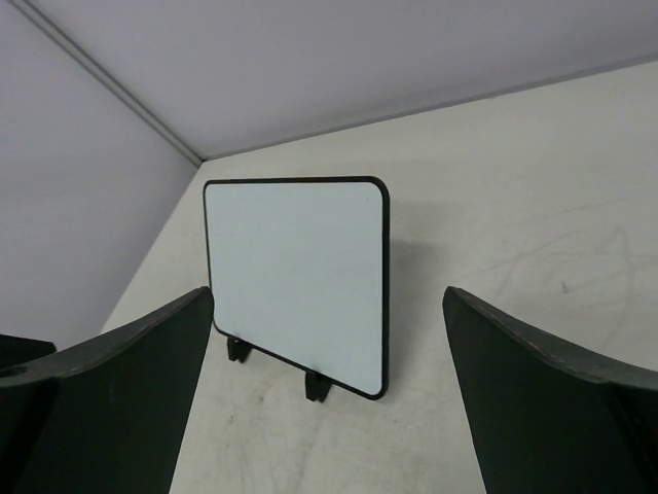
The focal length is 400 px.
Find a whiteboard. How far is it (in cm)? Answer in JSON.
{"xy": [298, 246], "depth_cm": 43.0}
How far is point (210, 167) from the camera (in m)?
0.953
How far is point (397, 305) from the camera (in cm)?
45.1
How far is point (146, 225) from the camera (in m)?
0.933
